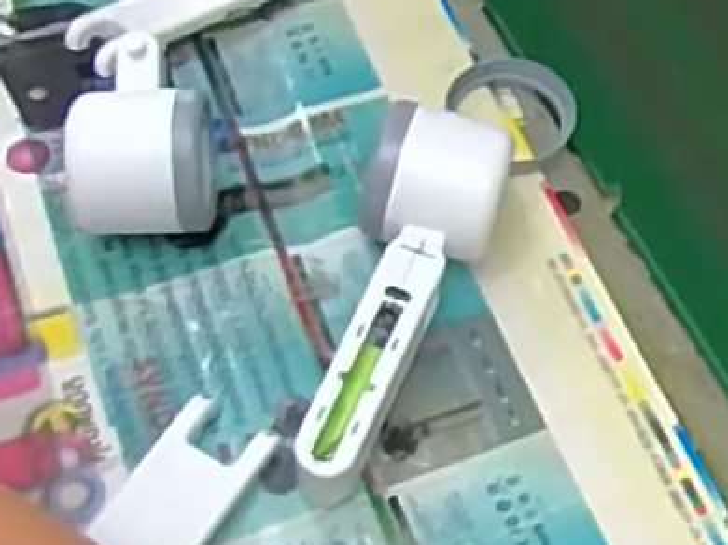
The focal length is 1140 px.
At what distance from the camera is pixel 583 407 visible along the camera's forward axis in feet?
1.515

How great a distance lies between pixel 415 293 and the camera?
0.437 metres

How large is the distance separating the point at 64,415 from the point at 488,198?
18.9cm

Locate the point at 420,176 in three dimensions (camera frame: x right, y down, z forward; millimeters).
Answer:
(23, -39, 461)

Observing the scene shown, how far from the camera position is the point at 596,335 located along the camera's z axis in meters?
0.478

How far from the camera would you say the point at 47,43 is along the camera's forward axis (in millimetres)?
539

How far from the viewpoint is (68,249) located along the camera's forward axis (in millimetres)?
488

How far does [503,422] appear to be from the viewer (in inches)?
18.11

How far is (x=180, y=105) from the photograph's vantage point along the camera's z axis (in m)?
0.463

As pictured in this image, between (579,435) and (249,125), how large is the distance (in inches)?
8.10

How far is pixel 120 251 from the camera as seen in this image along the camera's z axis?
489 millimetres

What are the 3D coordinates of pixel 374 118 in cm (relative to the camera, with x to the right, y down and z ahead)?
(0.5, -7.1, 52.8)

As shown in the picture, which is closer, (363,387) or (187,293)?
(363,387)

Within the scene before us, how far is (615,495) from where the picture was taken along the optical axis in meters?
0.443

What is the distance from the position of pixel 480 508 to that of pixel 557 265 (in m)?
0.115

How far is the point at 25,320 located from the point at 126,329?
0.040 meters

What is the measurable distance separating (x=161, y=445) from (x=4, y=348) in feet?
0.263

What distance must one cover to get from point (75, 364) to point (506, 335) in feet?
0.579

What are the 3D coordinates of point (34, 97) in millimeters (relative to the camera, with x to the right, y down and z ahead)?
(-151, -80, 526)
